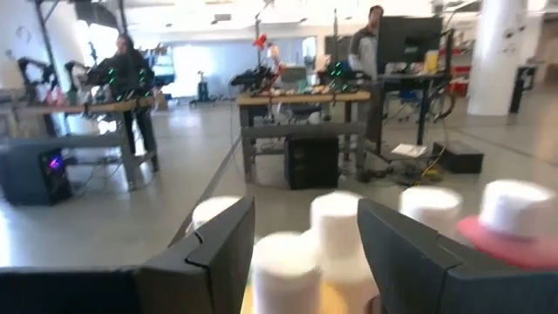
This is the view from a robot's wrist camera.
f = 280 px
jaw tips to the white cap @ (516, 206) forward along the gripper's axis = 3.2 cm
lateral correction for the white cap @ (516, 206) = right
